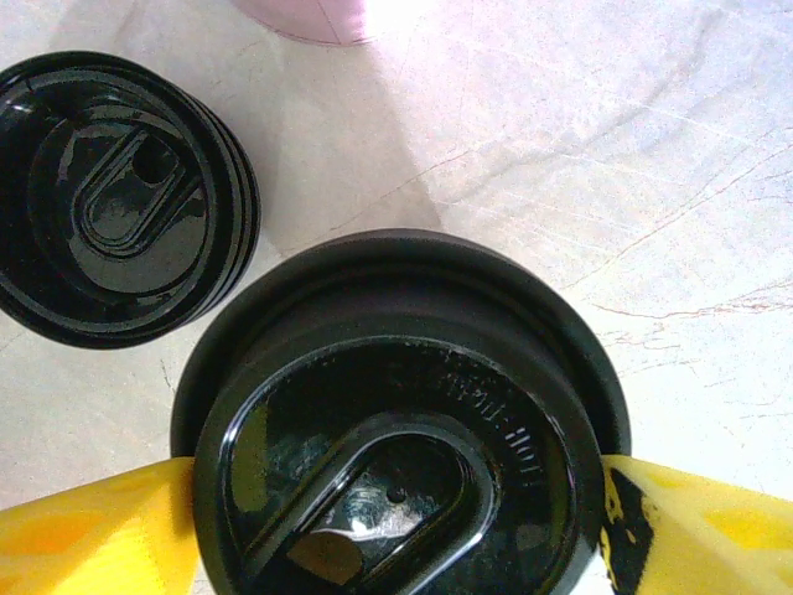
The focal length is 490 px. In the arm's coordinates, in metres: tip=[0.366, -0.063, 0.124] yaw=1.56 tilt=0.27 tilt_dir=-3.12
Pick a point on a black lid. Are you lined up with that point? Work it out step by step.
Black lid: at (130, 198)
Spot straight below the gripper: (398, 482)
Offset right in the picture: about -0.091 m
Offset up in the picture: about 0.055 m
Picture right, in the arm's axes = (cos(yaw), sin(yaw)) = (cos(1.56), sin(1.56)) = (0.011, 1.000)
Picture up, in the arm's axes = (-sin(yaw), cos(yaw)) = (-1.000, 0.011)
Move = offset right * picture right + offset up * picture up = -0.091 * (0.011, 1.000) + 0.055 * (-1.000, 0.011) = (-0.056, -0.090) m
New position = tip + move = (0.366, -0.063) + (-0.056, -0.090) = (0.310, -0.153) m
Distance to move = sqrt((-0.056)^2 + (-0.090)^2) = 0.106 m
Lined up (within 0.02 m)? 0.106 >= 0.02, so no
